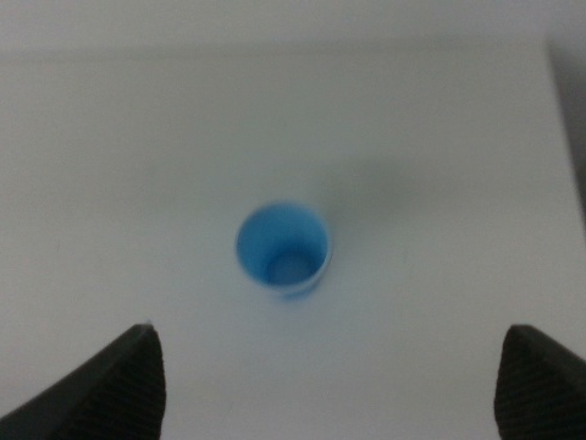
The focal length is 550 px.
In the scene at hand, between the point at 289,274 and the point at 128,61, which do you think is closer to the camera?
the point at 289,274

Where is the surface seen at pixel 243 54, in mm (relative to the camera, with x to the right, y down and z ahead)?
(-51, -169, 566)

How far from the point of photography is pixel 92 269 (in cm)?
48.1

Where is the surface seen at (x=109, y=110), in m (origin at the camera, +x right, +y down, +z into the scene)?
(-0.183, -0.109, 0.551)

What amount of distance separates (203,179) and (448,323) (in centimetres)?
24.9

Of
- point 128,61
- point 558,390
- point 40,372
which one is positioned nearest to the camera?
point 558,390

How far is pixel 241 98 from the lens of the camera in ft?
1.78

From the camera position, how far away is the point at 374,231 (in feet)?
1.56

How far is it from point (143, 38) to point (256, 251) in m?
0.26

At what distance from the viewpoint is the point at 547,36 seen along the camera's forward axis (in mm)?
548

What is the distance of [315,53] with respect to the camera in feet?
1.83

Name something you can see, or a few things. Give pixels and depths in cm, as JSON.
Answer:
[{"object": "worktop", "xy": [70, 183], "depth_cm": 51.9}, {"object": "cup", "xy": [283, 249], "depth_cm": 46.9}]

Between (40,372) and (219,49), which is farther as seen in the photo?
(219,49)

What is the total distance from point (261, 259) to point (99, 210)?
0.16 metres

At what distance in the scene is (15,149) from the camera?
0.54 metres

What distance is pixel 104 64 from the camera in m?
0.58

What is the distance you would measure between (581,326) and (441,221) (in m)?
0.13

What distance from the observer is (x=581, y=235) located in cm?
46.3
